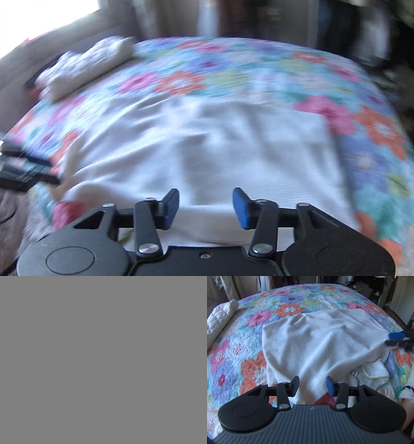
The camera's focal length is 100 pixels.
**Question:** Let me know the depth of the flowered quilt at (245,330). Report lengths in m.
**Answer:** Roughly 0.364 m.

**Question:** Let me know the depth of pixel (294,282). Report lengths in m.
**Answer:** Roughly 0.978 m.

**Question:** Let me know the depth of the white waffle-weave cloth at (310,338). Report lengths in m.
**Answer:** Roughly 0.299 m.

